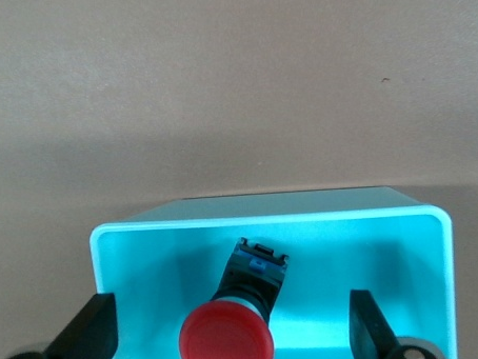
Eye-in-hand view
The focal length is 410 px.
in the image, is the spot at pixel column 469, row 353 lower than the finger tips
Yes.
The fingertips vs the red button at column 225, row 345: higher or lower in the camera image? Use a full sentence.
In the camera image, the fingertips appear higher than the red button at column 225, row 345.
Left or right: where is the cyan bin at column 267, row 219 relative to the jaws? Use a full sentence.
For alignment with the cyan bin at column 267, row 219, the direction of travel is right.
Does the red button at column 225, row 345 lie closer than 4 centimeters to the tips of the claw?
yes
